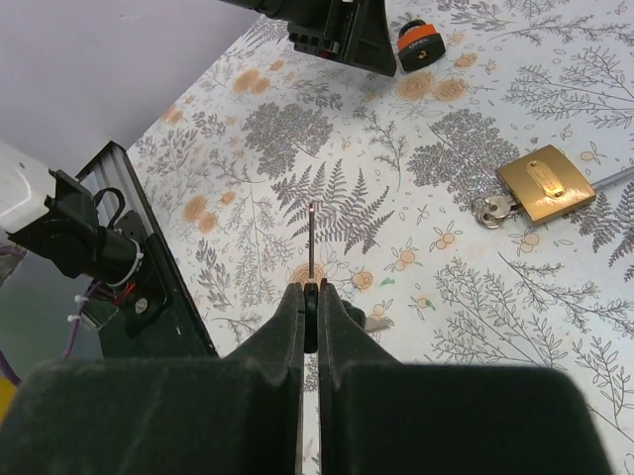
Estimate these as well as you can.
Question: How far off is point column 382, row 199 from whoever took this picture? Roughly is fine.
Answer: Approximately 37 centimeters.

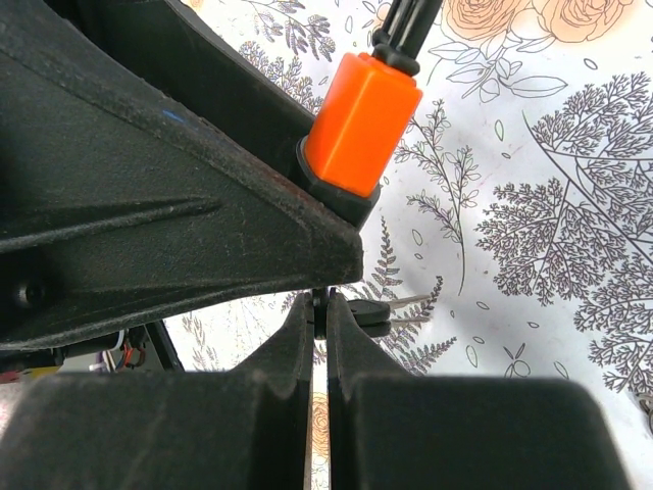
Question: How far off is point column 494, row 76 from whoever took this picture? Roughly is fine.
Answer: Approximately 17 centimeters.

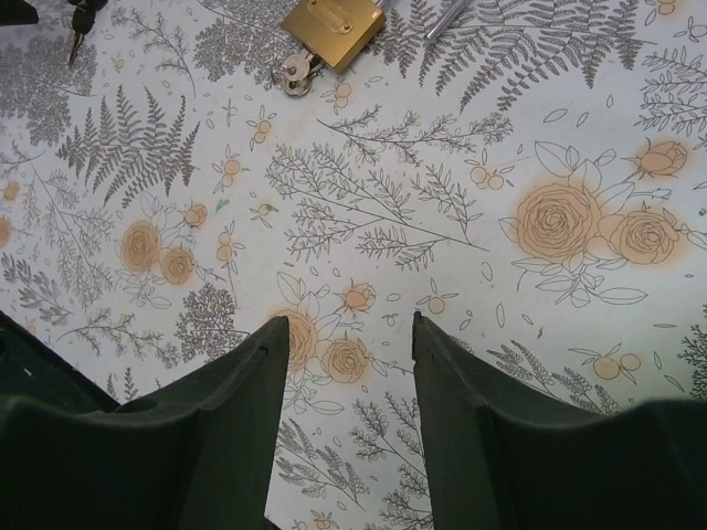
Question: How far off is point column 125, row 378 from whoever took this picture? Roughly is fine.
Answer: Approximately 32 centimeters.

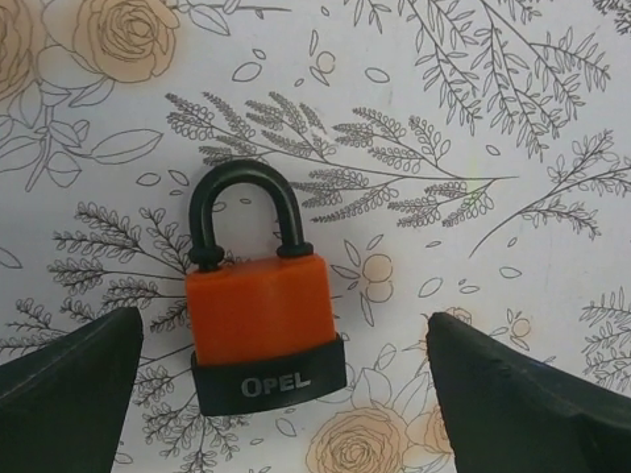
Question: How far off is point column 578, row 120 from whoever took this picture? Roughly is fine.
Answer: Approximately 18 centimeters.

